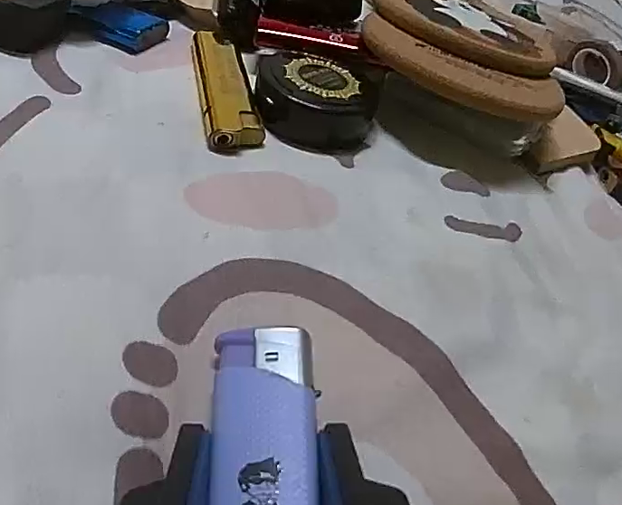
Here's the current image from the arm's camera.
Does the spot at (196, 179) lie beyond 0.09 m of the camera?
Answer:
yes
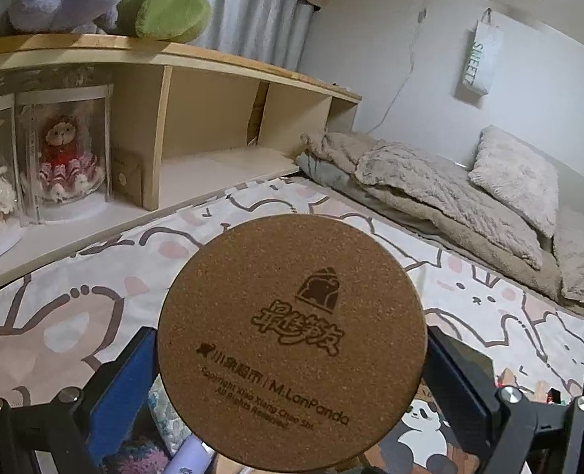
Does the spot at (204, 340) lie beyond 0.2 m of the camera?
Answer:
no
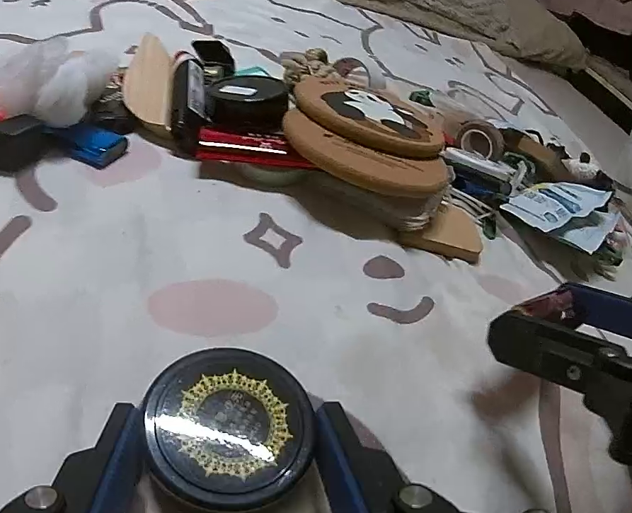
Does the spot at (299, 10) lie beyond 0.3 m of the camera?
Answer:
yes
